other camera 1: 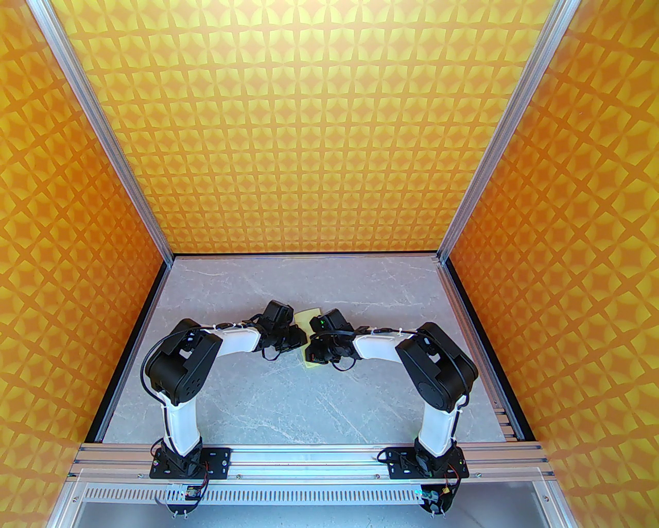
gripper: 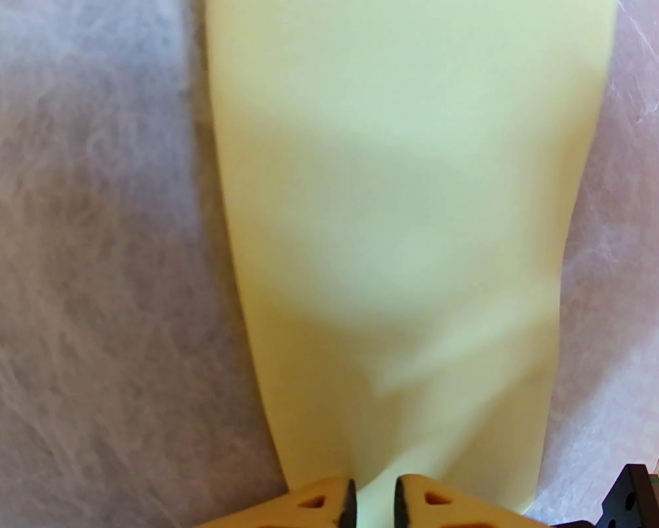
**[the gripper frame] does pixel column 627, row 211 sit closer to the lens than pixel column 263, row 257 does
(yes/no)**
no

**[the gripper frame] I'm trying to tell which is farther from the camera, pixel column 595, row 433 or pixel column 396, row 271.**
pixel column 595, row 433

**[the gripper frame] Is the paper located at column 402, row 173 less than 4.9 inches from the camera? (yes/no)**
yes

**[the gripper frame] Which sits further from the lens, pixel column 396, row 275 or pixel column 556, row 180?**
pixel column 556, row 180

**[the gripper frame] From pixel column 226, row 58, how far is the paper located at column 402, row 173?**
~1.6 inches

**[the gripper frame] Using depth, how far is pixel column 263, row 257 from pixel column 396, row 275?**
~1.1 inches

